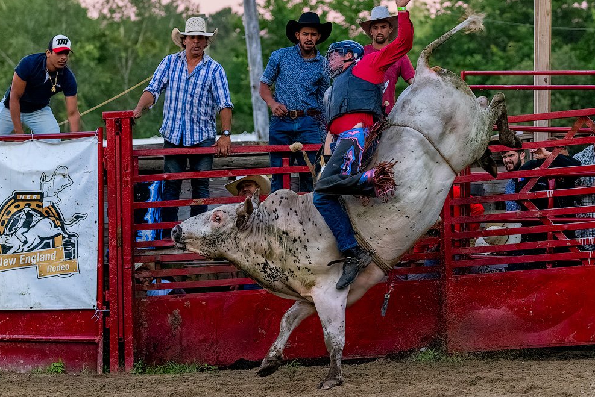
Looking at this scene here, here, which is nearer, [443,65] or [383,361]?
[383,361]

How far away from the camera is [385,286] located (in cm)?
1436

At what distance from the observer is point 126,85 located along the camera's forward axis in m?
77.5

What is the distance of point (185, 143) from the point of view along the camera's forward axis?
15.5 m

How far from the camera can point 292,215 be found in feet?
40.8

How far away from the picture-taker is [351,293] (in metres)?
12.5

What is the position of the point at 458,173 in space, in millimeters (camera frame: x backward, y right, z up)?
(-12631, 1271, 200)

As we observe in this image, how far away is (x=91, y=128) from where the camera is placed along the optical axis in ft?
237

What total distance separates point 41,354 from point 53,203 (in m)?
1.36

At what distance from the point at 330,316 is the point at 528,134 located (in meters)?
9.50

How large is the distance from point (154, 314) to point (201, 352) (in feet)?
1.81

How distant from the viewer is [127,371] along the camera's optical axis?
1405cm

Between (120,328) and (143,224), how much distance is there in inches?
36.8

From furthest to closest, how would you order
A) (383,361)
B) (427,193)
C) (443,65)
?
1. (443,65)
2. (383,361)
3. (427,193)

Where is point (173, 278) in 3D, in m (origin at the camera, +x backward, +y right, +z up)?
(-17.03, -1.32, -0.85)

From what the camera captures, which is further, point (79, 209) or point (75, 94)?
point (75, 94)

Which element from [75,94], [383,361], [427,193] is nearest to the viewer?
[427,193]

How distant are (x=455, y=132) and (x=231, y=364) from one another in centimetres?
347

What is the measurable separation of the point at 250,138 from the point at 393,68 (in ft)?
62.4

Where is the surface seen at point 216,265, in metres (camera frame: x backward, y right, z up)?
(-14.87, -0.75, -0.62)

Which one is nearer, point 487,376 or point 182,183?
point 487,376

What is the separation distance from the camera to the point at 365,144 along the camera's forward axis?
39.7 feet

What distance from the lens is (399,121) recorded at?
1229cm
